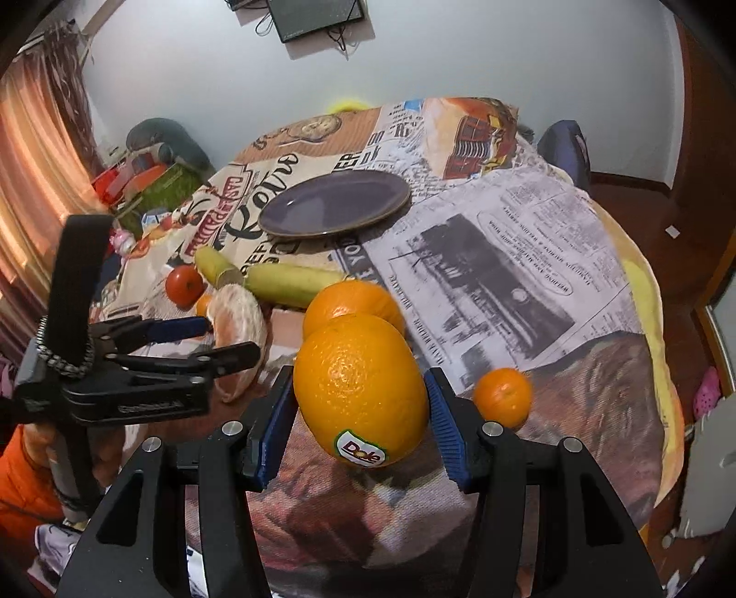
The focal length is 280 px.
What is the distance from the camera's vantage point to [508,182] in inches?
11.55

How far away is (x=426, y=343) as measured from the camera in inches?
7.73

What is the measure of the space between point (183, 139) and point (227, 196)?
123.4cm

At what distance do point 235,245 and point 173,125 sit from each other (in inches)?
58.68

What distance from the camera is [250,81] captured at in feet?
3.363

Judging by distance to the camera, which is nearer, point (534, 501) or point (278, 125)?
point (534, 501)

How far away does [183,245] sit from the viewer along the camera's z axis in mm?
372

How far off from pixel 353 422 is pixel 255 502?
99 mm

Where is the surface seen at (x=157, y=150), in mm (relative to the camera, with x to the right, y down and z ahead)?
(-1141, -870, 1119)

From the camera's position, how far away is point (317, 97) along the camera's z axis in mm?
1101

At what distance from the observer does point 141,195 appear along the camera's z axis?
108.3 cm

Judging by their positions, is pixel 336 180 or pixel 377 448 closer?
pixel 377 448

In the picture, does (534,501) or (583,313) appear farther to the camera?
(583,313)

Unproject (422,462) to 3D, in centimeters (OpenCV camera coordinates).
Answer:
(3.5, 8.9, 14.0)

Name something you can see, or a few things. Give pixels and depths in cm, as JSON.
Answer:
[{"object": "Dole sticker", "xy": [360, 450], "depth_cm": 8.8}]

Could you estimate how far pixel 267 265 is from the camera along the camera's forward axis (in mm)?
247

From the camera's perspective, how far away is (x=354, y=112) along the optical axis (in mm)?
597

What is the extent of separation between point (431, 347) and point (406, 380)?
0.105 meters
